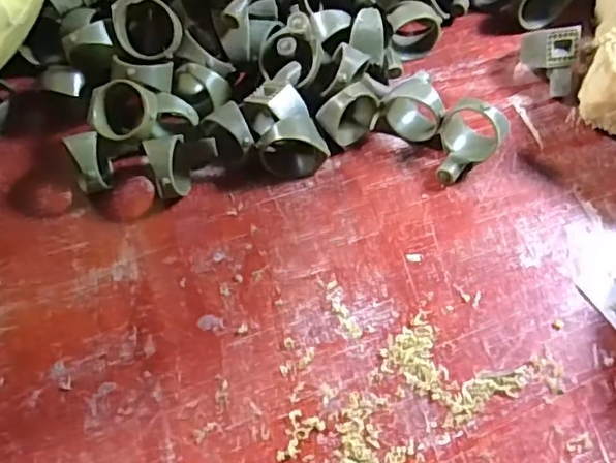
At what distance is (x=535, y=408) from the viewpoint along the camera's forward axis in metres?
0.196

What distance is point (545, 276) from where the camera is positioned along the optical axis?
21.9 cm

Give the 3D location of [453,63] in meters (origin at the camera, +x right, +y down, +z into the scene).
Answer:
(0.067, -0.078, 0.270)

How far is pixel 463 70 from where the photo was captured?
0.268 m

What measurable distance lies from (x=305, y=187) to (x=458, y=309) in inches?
3.08

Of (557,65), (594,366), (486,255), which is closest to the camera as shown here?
(594,366)

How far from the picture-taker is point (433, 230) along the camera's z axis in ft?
0.751

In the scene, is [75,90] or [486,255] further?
[75,90]

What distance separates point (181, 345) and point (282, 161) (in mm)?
84

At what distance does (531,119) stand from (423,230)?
0.245 ft

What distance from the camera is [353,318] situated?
0.214 m

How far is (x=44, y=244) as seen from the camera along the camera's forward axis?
23.4 centimetres

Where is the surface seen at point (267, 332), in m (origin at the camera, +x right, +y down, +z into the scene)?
(-0.015, 0.037, 0.213)

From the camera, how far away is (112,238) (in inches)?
9.22

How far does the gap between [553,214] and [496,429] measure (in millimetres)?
88

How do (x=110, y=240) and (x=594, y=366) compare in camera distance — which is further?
(x=110, y=240)

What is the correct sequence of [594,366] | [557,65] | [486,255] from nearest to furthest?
[594,366], [486,255], [557,65]

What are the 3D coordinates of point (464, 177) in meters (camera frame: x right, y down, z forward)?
(0.064, -0.022, 0.240)

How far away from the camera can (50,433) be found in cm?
19.9

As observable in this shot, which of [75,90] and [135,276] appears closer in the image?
[135,276]

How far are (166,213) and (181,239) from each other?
0.015m

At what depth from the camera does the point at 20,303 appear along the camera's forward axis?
8.74 inches
